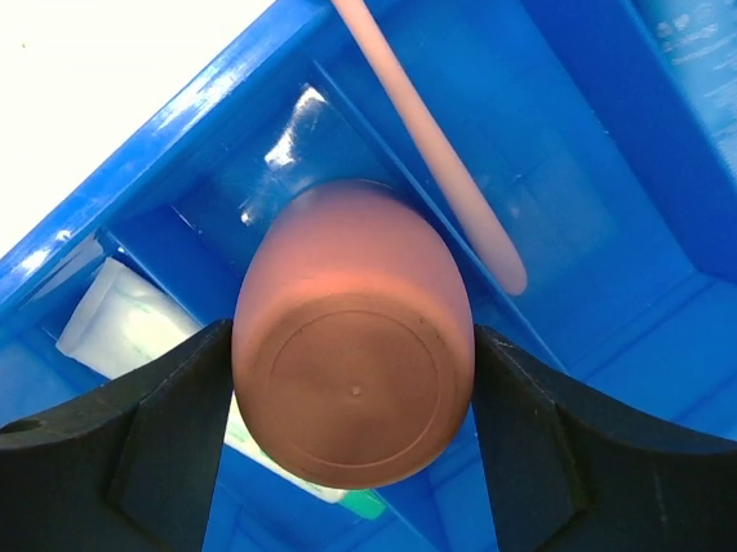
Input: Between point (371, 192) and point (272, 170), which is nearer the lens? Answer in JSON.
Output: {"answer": "point (371, 192)"}
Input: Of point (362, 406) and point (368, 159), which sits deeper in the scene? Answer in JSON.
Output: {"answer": "point (368, 159)"}
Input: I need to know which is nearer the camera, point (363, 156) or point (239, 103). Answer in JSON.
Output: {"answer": "point (239, 103)"}
